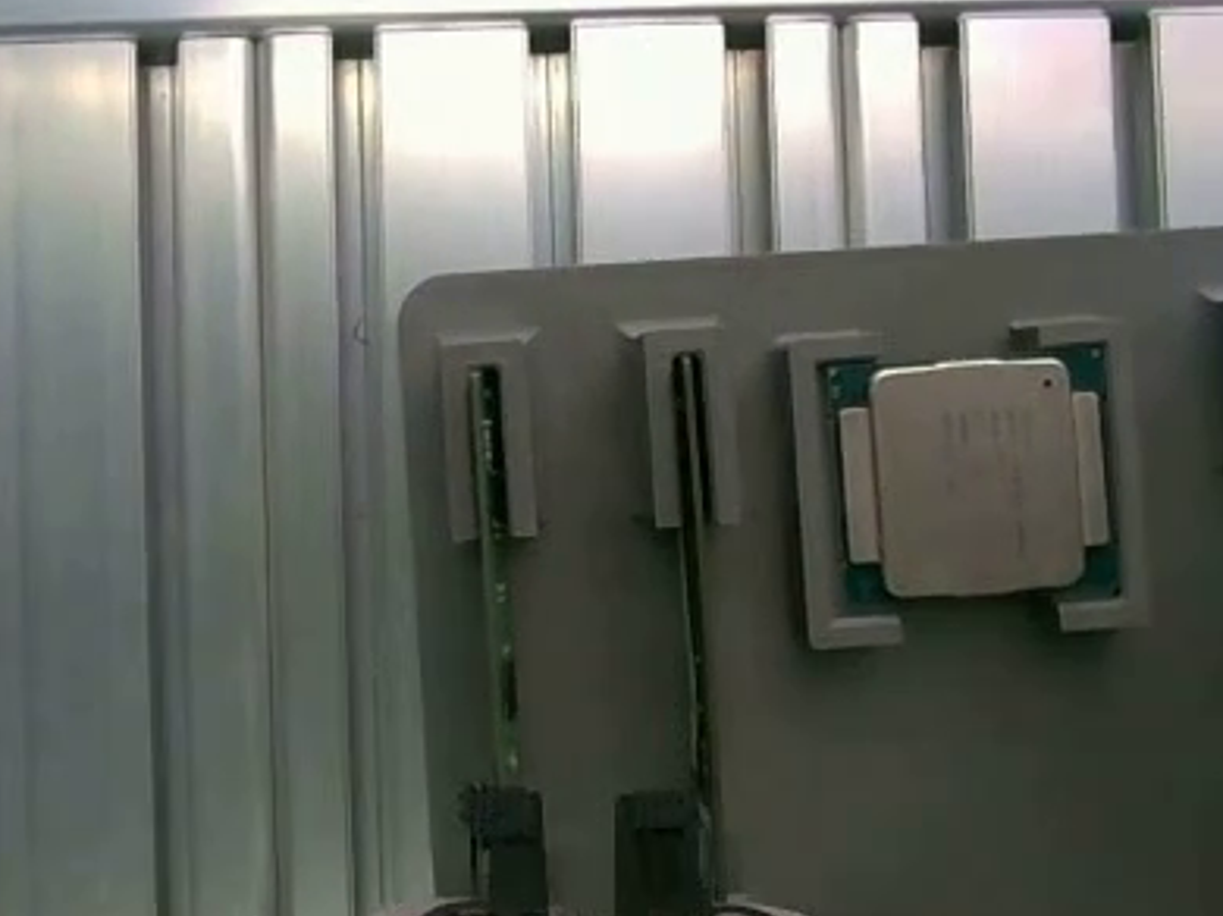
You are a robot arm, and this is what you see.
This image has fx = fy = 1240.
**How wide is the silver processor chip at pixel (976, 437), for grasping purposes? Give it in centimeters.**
3.7 centimetres

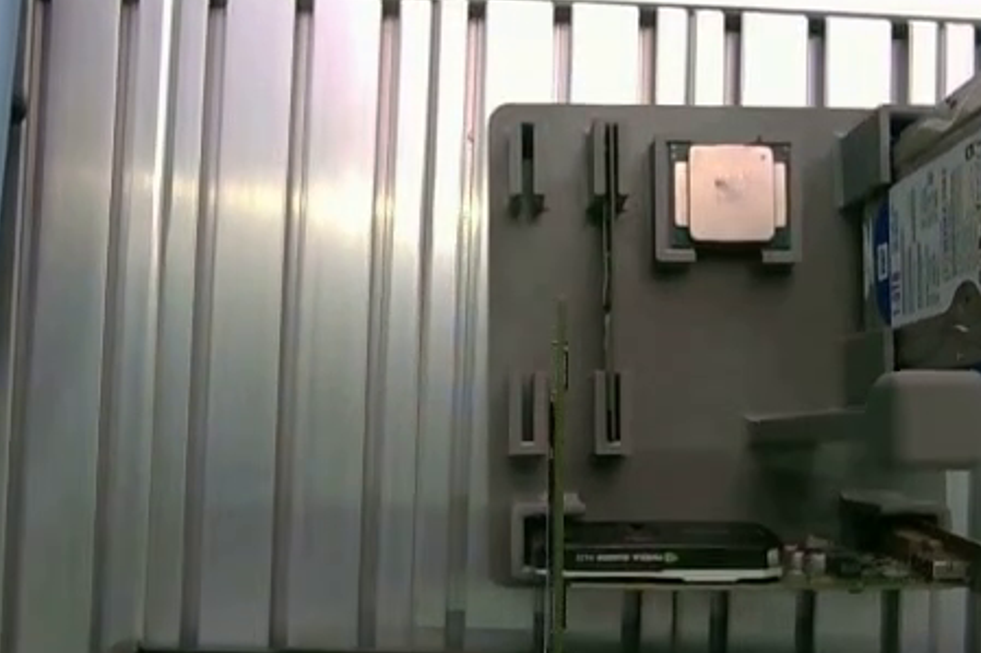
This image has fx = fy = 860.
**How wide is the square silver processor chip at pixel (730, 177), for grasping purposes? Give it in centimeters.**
4.4 centimetres

